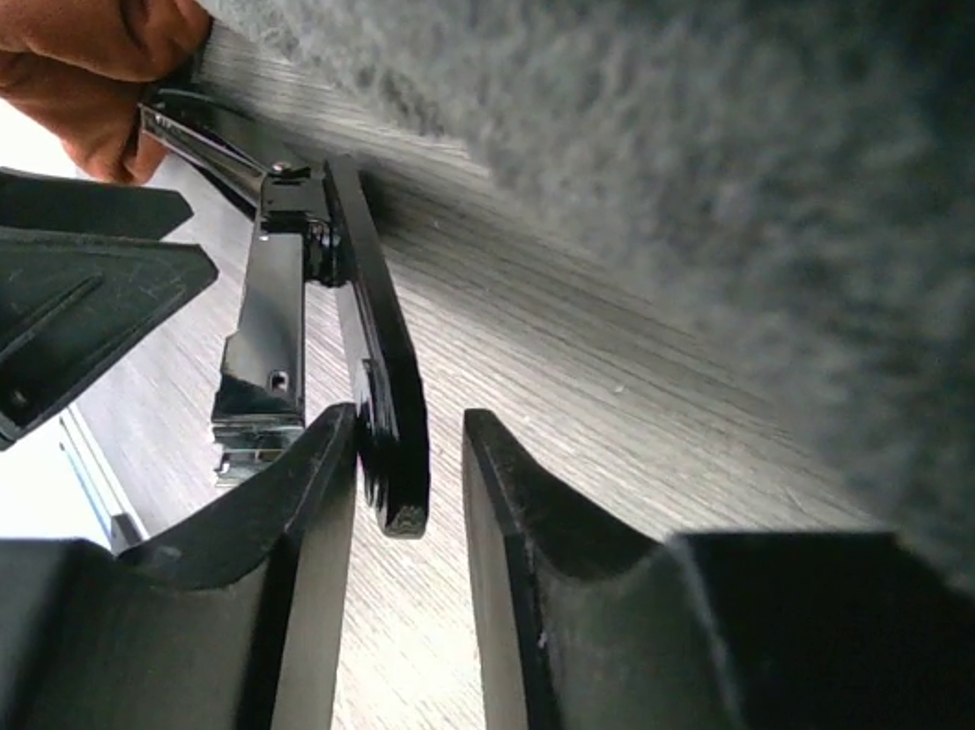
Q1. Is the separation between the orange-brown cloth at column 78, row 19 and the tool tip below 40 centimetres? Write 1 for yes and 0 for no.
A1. 1

